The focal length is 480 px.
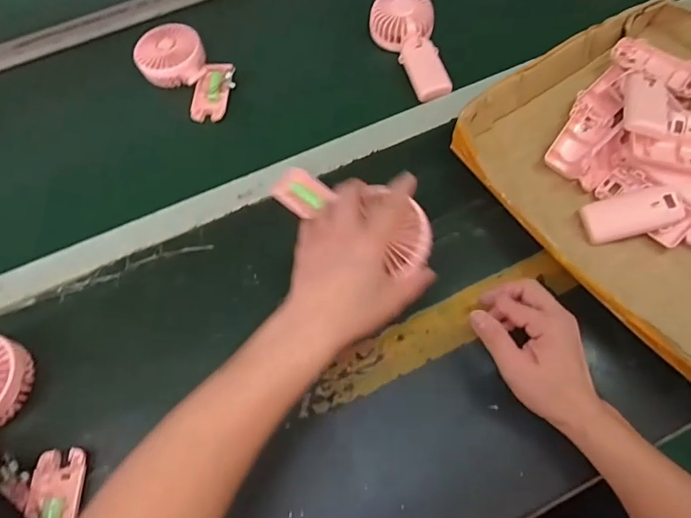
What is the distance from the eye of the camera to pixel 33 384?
506 millimetres

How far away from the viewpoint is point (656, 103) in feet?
1.609

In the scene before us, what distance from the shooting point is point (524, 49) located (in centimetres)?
68.7

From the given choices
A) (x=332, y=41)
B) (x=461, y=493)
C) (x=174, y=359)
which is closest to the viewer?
(x=461, y=493)

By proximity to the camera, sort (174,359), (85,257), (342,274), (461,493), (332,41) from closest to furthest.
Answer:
(342,274), (461,493), (174,359), (85,257), (332,41)

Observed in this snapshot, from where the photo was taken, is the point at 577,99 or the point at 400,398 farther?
the point at 577,99

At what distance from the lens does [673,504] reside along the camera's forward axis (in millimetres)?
340

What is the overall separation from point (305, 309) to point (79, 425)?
0.277m

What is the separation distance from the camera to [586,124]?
535mm

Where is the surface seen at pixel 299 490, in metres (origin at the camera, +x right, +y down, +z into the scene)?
(-0.040, 0.203, 0.448)

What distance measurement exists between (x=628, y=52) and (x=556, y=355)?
415 mm

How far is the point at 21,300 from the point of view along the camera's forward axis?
54.4cm

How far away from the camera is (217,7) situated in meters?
0.677

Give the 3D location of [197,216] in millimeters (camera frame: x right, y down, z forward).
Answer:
(-172, -52, 564)

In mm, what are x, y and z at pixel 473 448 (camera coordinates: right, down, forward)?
(116, 167, 441)

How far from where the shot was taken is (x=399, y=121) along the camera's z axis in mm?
583

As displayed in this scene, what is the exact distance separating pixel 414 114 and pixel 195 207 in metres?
0.291

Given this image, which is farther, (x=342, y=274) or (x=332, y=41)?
(x=332, y=41)

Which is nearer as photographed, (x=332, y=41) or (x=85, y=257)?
(x=85, y=257)

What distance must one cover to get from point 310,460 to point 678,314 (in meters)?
0.390

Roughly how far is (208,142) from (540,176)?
0.415m

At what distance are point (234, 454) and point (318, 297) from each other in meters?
0.121

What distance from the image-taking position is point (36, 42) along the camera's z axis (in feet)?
2.280
